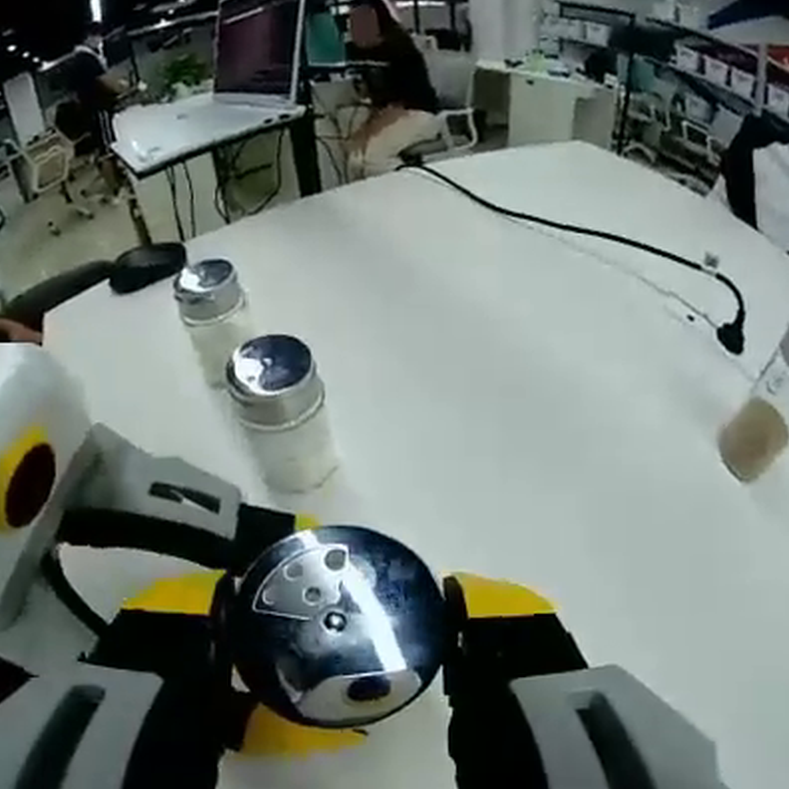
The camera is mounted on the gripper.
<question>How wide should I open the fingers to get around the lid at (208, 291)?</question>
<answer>43 mm.</answer>
